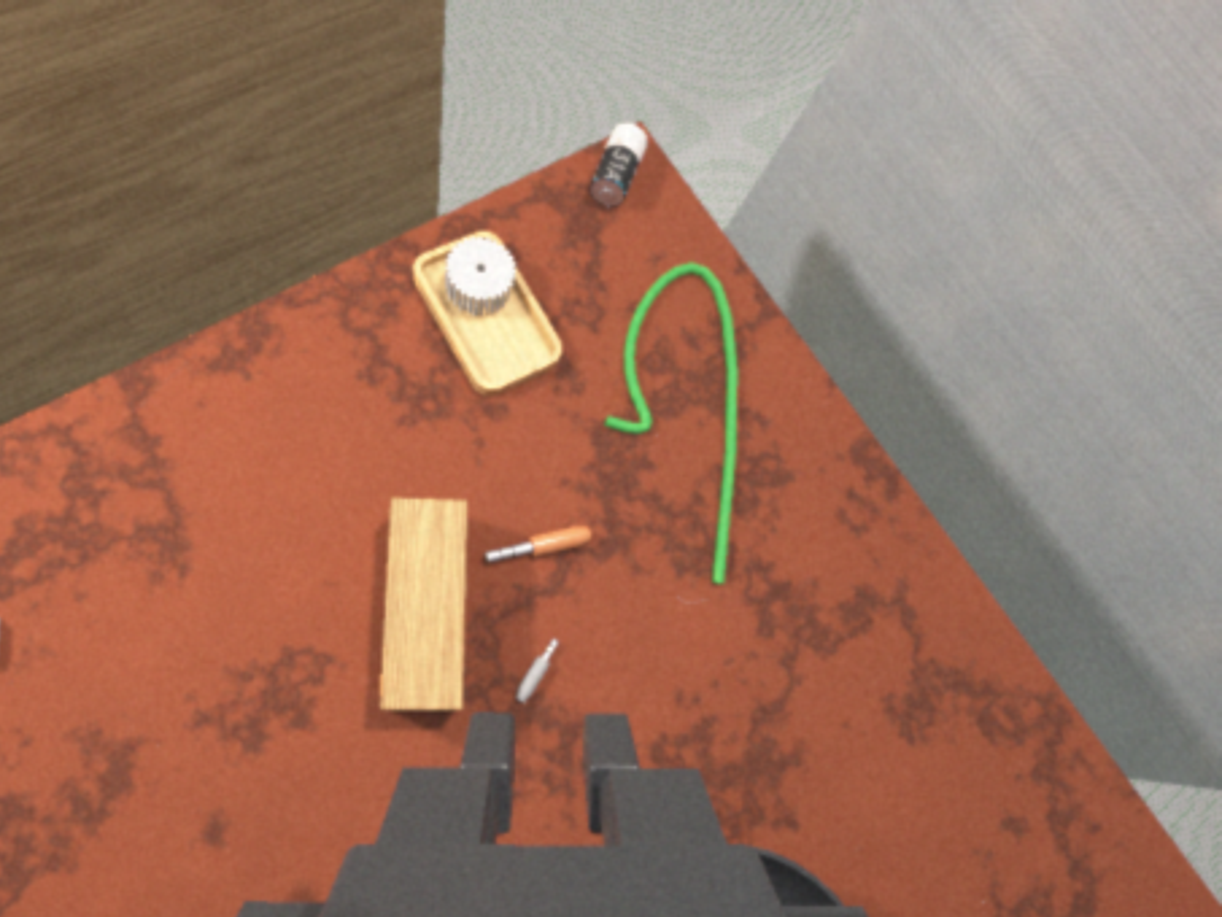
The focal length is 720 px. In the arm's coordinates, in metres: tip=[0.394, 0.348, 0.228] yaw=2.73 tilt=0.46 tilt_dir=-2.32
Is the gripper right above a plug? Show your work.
Plug: at (535, 672)
Going straight down, the gripper lands at: (473, 711)
Offset right in the image: about 0.035 m
Offset up in the image: about 0.023 m
Image right, in the arm's axes = (cos(yaw), sin(yaw)) = (cos(2.73), sin(2.73)) = (-0.916, 0.400)
Image up, in the arm's axes = (-sin(yaw), cos(yaw)) = (-0.400, -0.916)
Move = offset right * image right + offset up * image up = 0.035 * (-0.916, 0.400) + 0.023 * (-0.400, -0.916) = (-0.041, -0.007) m
Goal = tip + move = (0.394, 0.348) + (-0.041, -0.007) = (0.353, 0.341) m
Distance to move = sqrt((-0.041)^2 + (-0.007)^2) = 0.042 m
Lined up (within 0.02 m)? 0.042 >= 0.02, so no
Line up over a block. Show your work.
Block: at (424, 605)
Going straight down, the gripper lands at: (473, 711)
Offset right in the image: about -0.031 m
Offset up in the image: about 0.058 m
Image right, in the arm's axes = (cos(yaw), sin(yaw)) = (cos(2.73), sin(2.73)) = (-0.916, 0.400)
Image up, in the arm's axes = (-sin(yaw), cos(yaw)) = (-0.400, -0.916)
Move = offset right * image right + offset up * image up = -0.031 * (-0.916, 0.400) + 0.058 * (-0.400, -0.916) = (0.005, -0.066) m
Goal = tip + move = (0.394, 0.348) + (0.005, -0.066) = (0.399, 0.282) m
Distance to move = sqrt(0.005^2 + (-0.066)^2) = 0.066 m
Lined up already (within 0.02 m)? 0.066 >= 0.02, so no
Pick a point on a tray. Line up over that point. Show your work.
Tray: at (492, 338)
Going straight down, the gripper lands at: (473, 711)
Offset right in the image: about 0.006 m
Offset up in the image: about 0.238 m
Image right, in the arm's axes = (cos(yaw), sin(yaw)) = (cos(2.73), sin(2.73)) = (-0.916, 0.400)
Image up, in the arm's axes = (-sin(yaw), cos(yaw)) = (-0.400, -0.916)
Move = offset right * image right + offset up * image up = 0.006 * (-0.916, 0.400) + 0.238 * (-0.400, -0.916) = (-0.101, -0.216) m
Goal = tip + move = (0.394, 0.348) + (-0.101, -0.216) = (0.293, 0.132) m
Distance to move = sqrt((-0.101)^2 + (-0.216)^2) = 0.238 m
Lined up already (within 0.02 m)? 0.238 >= 0.02, so no
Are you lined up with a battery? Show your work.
Battery: at (619, 165)
Going straight down, the gripper lands at: (473, 711)
Offset right in the image: about 0.088 m
Offset up in the image: about 0.363 m
Image right, in the arm's axes = (cos(yaw), sin(yaw)) = (cos(2.73), sin(2.73)) = (-0.916, 0.400)
Image up, in the arm's axes = (-sin(yaw), cos(yaw)) = (-0.400, -0.916)
Move = offset right * image right + offset up * image up = 0.088 * (-0.916, 0.400) + 0.363 * (-0.400, -0.916) = (-0.226, -0.297) m
Goal = tip + move = (0.394, 0.348) + (-0.226, -0.297) = (0.168, 0.051) m
Distance to move = sqrt((-0.226)^2 + (-0.297)^2) = 0.373 m
Lined up (within 0.02 m)? 0.373 >= 0.02, so no
